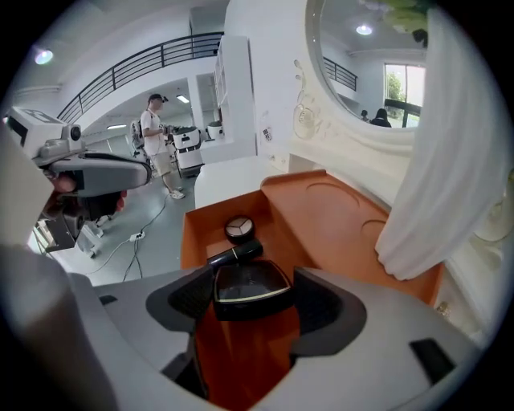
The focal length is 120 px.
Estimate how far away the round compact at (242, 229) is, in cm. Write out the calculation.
Actual size ≈ 4.7 cm
Edges: (224, 229), (254, 229)
Size in pixels = 254 - 224 = 30 px
Distance = focal length × actual size / size in pixels = 120 × 4.7 / 30 = 18.8 cm
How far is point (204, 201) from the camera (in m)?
0.317
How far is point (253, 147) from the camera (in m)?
1.279
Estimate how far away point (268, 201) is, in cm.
18.1
